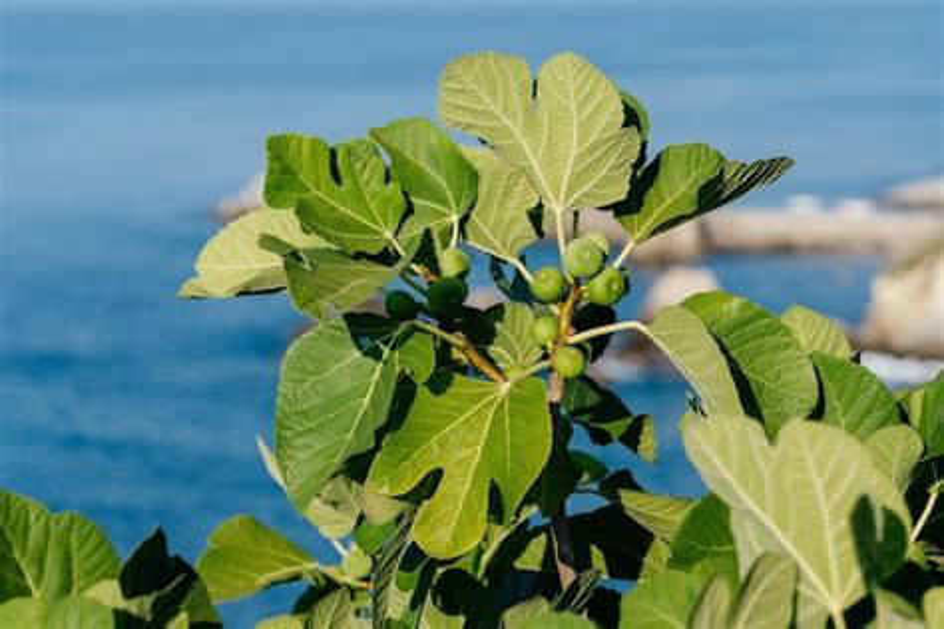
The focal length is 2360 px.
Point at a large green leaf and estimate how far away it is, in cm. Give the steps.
Location: (793, 498)
Endpoints: (713, 417), (863, 592)
Size in the image = sqrt((863 - 713)^2 + (592 - 417)^2) = 230 px
Actual size ≈ 17.7 cm
Depth = focal length * actual size / size in the image = 2360 * 17.7 / 230 = 181.6 cm
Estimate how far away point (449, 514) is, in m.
2.218
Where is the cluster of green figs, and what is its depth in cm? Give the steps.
Location: (542, 287)
Endpoints: (385, 299), (626, 291)
Size in the image = sqrt((626 - 385)^2 + (299 - 291)^2) = 241 px
Actual size ≈ 22.9 cm
Depth = focal length * actual size / size in the image = 2360 * 22.9 / 241 = 224.2 cm
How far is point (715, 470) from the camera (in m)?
1.798
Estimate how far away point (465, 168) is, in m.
2.265
